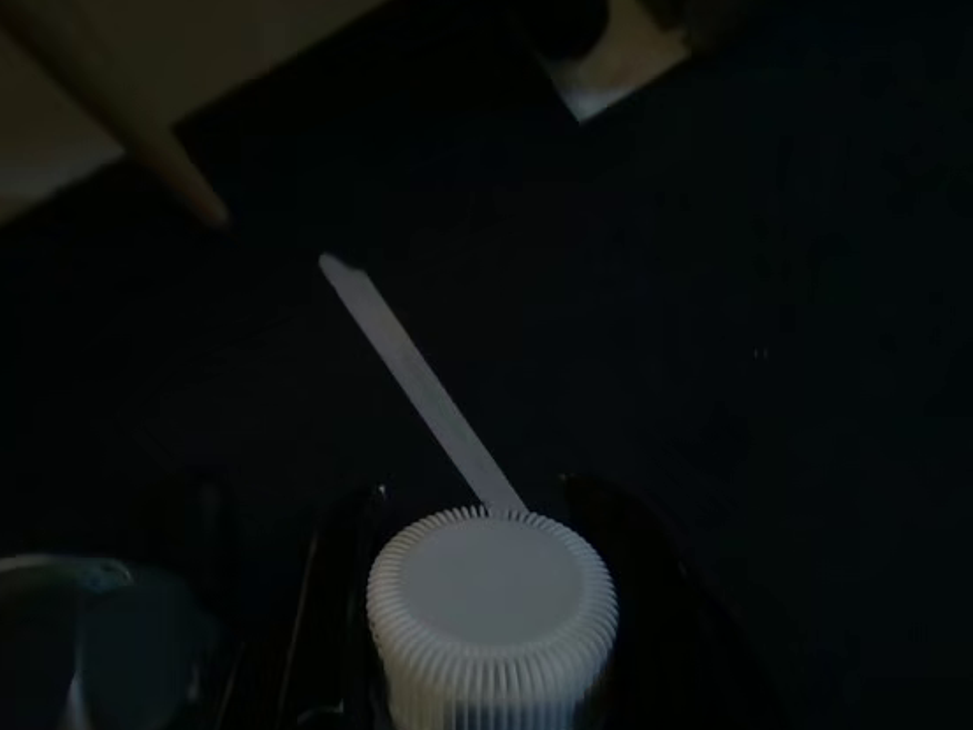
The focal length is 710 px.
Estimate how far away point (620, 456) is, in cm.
66.3
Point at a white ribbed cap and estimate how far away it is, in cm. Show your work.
Position in the image: (490, 600)
Opposite edges: (375, 639), (613, 639)
Size in the image = 613 − 375 = 238 px
True size ≈ 2.3 cm
Depth = focal length × true size / size in the image = 710 × 2.3 / 238 = 6.9 cm
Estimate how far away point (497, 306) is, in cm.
66.0
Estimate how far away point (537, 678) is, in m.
0.07
